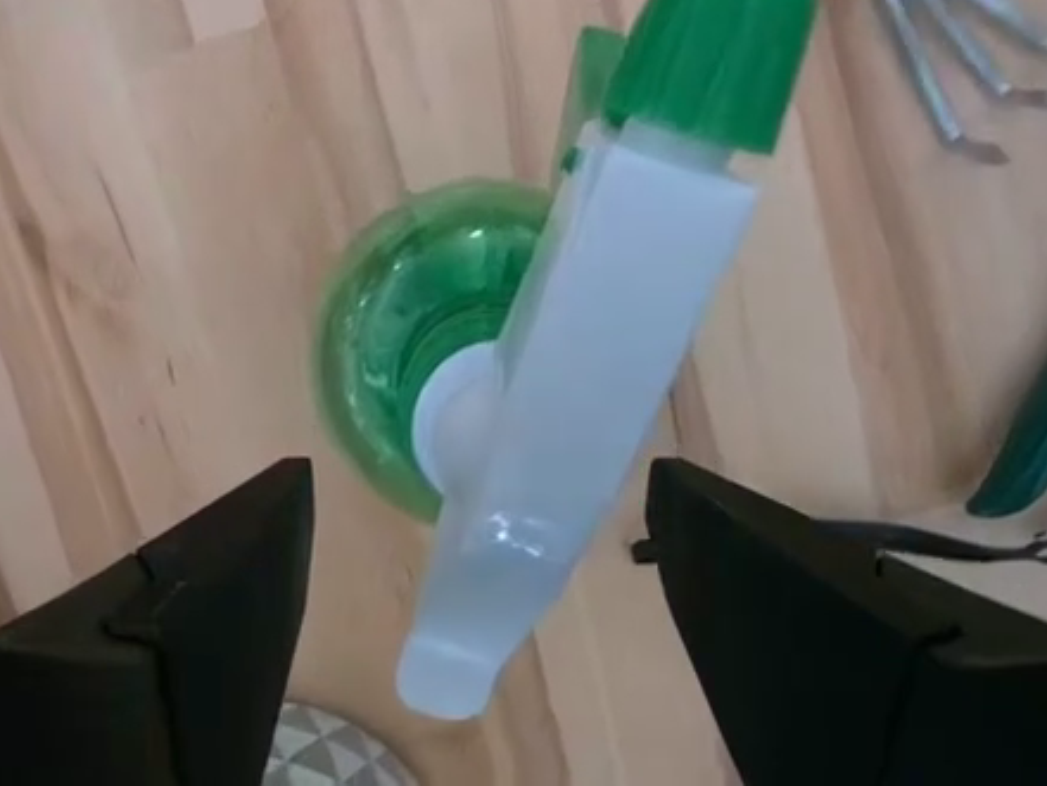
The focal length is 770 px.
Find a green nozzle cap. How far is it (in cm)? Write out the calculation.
Pixel: (703, 84)
Opposite edges: (634, 27), (797, 77)
Size in pixels = sqrt((797 - 634)**2 + (77 - 27)**2) = 170 px
True size ~ 1.4 cm
Depth = focal length * true size / size in pixels = 770 * 1.4 / 170 = 6.3 cm
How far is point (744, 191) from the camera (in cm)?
6.5
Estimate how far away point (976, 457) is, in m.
0.230
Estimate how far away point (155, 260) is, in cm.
23.3
